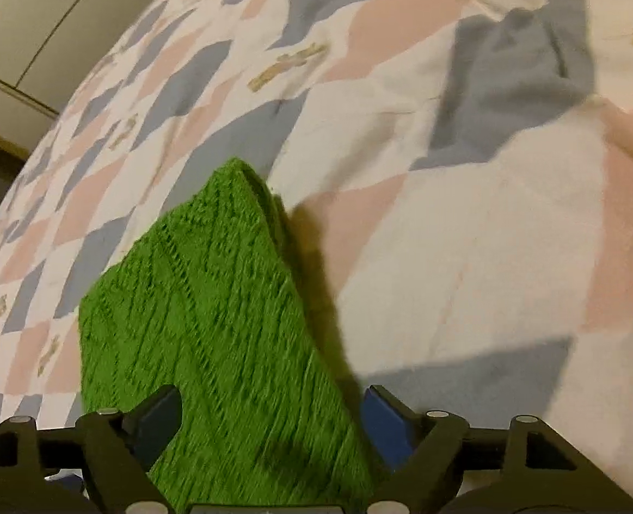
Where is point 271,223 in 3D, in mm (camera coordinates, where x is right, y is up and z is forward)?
(-24, 18, 222)

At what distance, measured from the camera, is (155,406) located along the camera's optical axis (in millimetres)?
106

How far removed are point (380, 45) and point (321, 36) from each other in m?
0.089

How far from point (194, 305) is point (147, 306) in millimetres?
42

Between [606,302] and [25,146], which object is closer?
[606,302]

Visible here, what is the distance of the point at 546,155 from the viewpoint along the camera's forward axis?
0.618 feet

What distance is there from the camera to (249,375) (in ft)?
0.625

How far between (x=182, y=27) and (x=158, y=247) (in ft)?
1.968

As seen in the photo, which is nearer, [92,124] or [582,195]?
[582,195]

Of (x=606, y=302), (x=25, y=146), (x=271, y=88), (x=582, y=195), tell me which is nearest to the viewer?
(x=606, y=302)

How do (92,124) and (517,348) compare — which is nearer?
(517,348)

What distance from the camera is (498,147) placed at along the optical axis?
0.700 ft

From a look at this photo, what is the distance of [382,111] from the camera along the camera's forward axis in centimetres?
27.6

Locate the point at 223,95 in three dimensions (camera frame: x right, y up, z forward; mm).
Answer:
(-98, 183, 425)

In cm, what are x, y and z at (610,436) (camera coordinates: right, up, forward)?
(12.2, -6.6, 12.2)

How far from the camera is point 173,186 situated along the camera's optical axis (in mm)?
387

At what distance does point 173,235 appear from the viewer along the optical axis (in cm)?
24.5

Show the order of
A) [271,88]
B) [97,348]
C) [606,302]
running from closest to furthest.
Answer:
[606,302]
[97,348]
[271,88]

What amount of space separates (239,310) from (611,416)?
0.184 metres

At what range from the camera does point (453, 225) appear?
20.4cm

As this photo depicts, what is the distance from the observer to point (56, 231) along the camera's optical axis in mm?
608

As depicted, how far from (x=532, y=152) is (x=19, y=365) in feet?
2.442

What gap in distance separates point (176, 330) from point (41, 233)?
2.166 ft
